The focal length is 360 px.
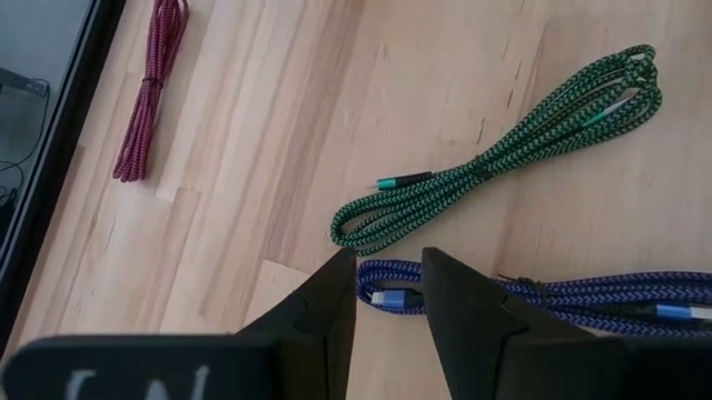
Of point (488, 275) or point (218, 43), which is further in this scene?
point (218, 43)

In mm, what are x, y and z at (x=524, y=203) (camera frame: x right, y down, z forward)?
(80, 0, 175)

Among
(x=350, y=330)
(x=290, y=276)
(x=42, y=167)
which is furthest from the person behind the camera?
(x=42, y=167)

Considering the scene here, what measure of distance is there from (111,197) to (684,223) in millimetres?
383

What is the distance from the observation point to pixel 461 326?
2.95 inches

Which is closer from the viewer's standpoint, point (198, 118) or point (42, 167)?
point (198, 118)

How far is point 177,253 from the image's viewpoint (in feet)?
0.862

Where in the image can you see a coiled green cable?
(502,156)

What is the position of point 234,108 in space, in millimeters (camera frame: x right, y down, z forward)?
(-93, -71, 267)

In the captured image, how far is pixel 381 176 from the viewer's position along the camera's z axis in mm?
209

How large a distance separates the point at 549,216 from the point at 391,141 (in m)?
0.092

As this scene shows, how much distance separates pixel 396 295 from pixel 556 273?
2.92 inches

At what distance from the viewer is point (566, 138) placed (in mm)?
161

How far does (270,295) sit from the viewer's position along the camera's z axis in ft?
0.732

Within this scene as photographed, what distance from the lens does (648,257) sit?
151 millimetres

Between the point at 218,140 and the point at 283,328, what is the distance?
0.236 metres

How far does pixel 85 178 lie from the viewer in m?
0.329

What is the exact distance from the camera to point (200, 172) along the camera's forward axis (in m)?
0.269
